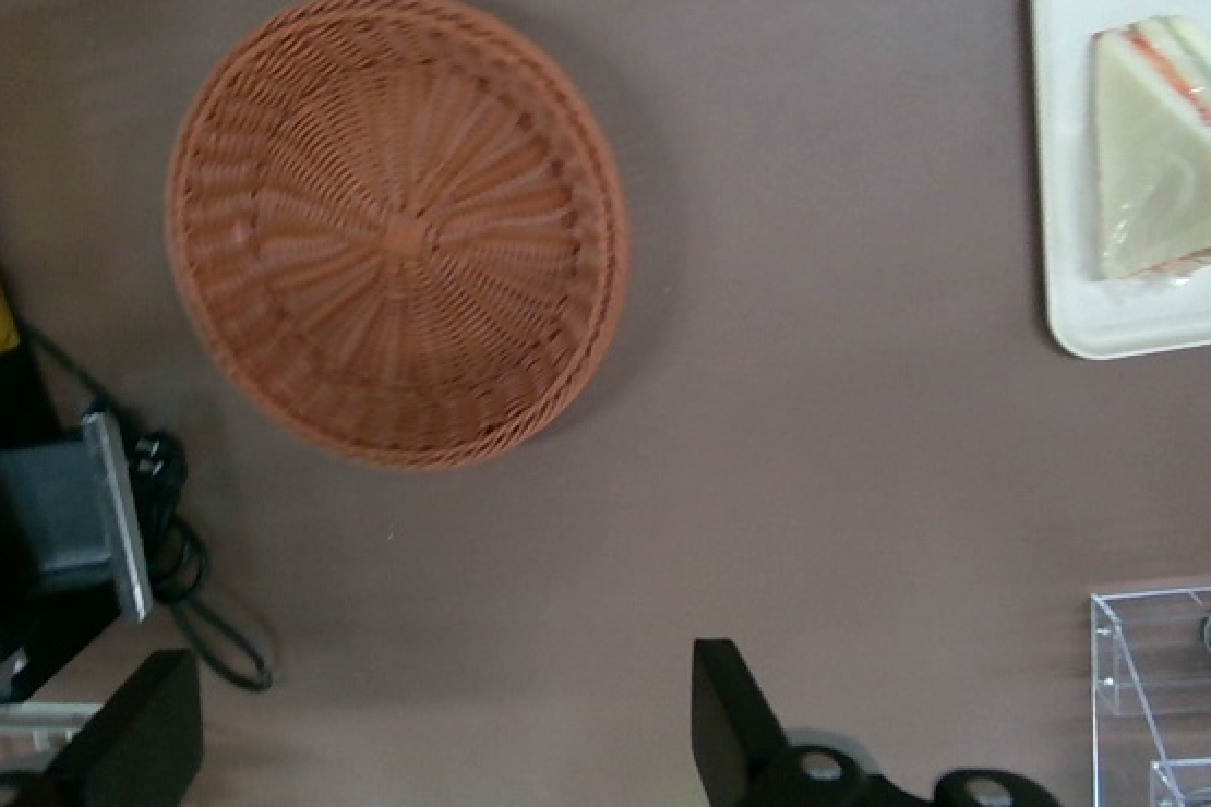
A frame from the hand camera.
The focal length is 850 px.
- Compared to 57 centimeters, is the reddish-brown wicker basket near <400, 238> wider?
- no
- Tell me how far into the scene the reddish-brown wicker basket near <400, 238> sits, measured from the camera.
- roughly 555 millimeters
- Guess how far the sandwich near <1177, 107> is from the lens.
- roughly 483 millimeters
